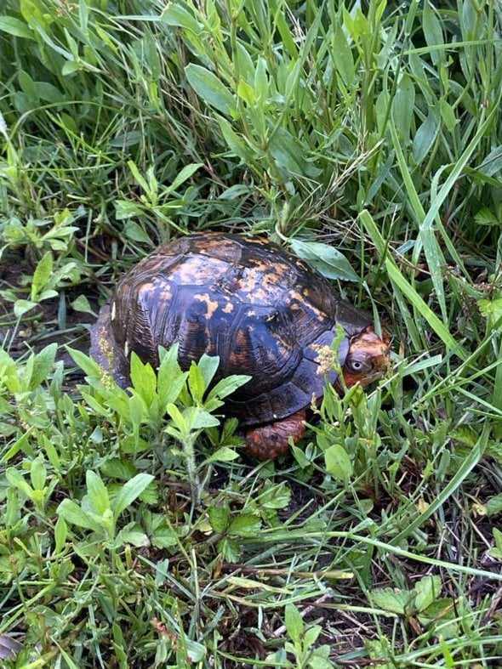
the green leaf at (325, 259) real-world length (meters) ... 0.04
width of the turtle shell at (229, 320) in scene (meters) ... 0.09
